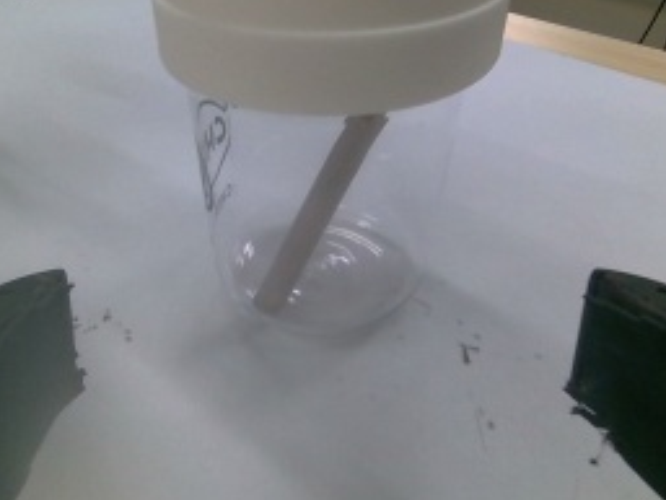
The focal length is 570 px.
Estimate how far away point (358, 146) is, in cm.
13.2
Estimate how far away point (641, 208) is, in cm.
22.3
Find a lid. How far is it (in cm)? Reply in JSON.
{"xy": [307, 29], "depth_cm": 10.5}
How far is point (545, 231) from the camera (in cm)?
21.5
